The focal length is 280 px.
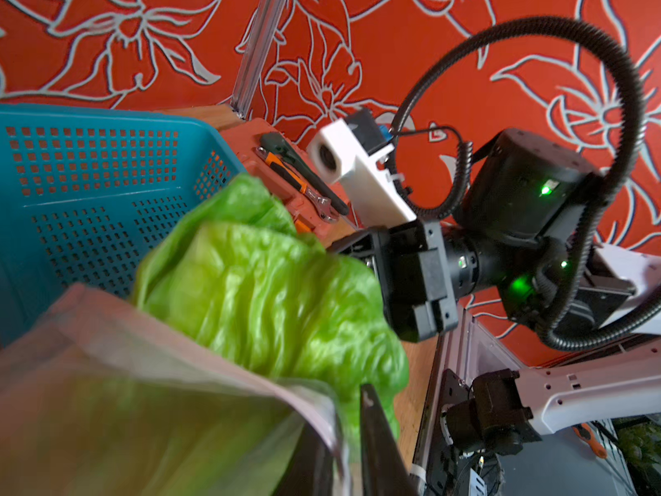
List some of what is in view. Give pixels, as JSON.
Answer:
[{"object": "clear zipper bag", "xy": [116, 386]}]

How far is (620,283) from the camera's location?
0.187 m

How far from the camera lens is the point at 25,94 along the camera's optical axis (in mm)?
400

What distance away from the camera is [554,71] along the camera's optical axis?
0.439 meters

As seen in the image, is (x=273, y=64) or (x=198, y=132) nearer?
(x=198, y=132)

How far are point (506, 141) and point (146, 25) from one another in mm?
566

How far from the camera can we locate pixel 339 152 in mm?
178

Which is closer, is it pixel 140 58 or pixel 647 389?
pixel 647 389

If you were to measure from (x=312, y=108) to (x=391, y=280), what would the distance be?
60.1cm

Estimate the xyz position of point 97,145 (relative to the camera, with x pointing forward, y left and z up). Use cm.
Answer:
(35.5, 28.6, 11.9)

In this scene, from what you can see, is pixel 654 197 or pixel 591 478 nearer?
pixel 654 197

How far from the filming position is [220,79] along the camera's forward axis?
64.5 centimetres

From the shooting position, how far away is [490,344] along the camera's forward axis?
67.7 centimetres

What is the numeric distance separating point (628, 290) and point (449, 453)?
37.8 cm

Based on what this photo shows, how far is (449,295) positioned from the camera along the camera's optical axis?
0.542ft

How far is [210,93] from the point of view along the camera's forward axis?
64.7cm

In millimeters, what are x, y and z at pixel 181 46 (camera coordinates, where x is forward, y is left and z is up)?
(523, 275, 352)

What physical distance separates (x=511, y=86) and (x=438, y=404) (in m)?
0.547
